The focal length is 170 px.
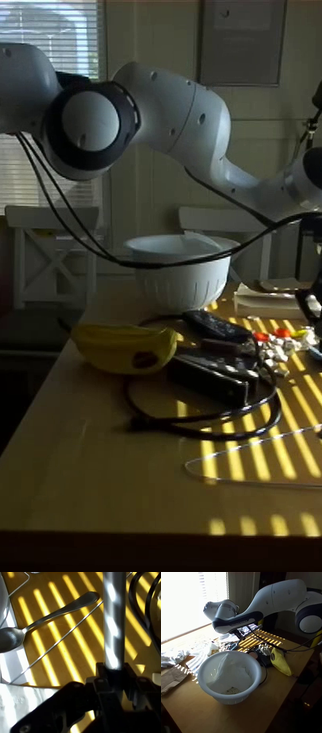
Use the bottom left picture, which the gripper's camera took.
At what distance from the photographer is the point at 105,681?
12.7cm

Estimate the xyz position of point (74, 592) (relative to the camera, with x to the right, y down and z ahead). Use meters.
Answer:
(-0.011, -0.100, 0.280)

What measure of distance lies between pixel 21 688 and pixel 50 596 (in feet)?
0.518

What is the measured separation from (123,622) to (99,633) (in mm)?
113

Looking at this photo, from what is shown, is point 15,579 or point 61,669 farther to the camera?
point 15,579

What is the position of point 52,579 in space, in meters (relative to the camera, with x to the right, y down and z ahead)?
(-0.050, -0.129, 0.295)

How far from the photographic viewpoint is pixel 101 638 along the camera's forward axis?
9.56 inches

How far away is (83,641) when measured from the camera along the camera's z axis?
9.57 inches

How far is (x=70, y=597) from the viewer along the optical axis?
276 millimetres

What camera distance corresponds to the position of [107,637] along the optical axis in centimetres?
13.9

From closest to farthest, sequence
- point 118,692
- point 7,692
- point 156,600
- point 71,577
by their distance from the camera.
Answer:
point 118,692 → point 7,692 → point 156,600 → point 71,577

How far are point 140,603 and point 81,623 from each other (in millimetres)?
100

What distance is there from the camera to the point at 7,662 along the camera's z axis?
0.239 meters

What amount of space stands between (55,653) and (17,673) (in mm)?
58

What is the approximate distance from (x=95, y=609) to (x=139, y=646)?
0.293 ft

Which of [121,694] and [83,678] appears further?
[83,678]

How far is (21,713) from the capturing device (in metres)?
0.205

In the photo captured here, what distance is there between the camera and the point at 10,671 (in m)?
0.233

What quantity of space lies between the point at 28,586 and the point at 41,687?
0.592 ft

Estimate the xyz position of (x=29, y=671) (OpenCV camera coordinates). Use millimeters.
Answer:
(-70, 27, 231)

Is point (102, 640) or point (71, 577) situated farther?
point (71, 577)

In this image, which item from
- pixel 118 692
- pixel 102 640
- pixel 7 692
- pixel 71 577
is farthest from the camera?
pixel 71 577

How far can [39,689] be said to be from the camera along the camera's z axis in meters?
0.217
